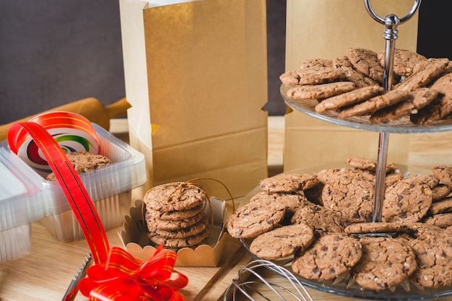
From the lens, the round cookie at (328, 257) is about 84 cm away.
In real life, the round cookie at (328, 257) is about 7 cm long.
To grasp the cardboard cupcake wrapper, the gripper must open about 11 cm.
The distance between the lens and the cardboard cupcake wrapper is 95 cm.
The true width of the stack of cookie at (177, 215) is 7 cm.
